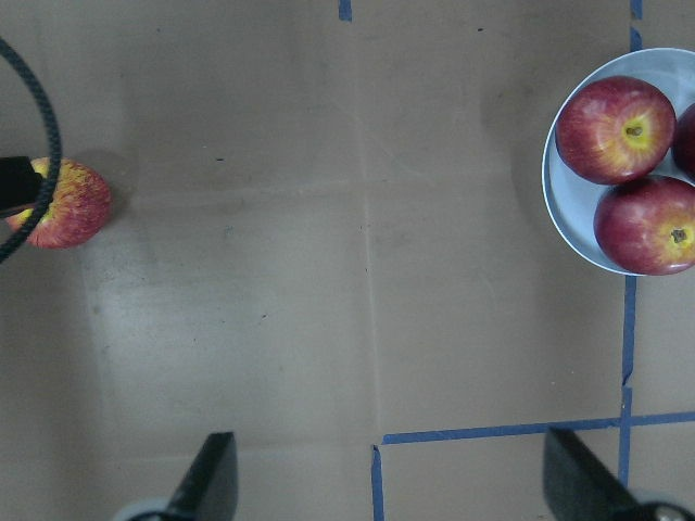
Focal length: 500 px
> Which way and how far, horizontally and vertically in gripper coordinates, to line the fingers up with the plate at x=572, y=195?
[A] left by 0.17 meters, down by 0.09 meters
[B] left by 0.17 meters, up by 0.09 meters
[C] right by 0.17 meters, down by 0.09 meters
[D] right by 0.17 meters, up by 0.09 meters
[D] right by 0.17 meters, up by 0.09 meters
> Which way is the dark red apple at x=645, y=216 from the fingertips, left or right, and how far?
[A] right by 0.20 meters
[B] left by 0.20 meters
[A] right by 0.20 meters
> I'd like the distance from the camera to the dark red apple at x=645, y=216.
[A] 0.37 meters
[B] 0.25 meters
[A] 0.37 meters
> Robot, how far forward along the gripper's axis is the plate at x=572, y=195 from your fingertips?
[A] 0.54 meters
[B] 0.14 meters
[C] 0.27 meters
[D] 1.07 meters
[C] 0.27 meters
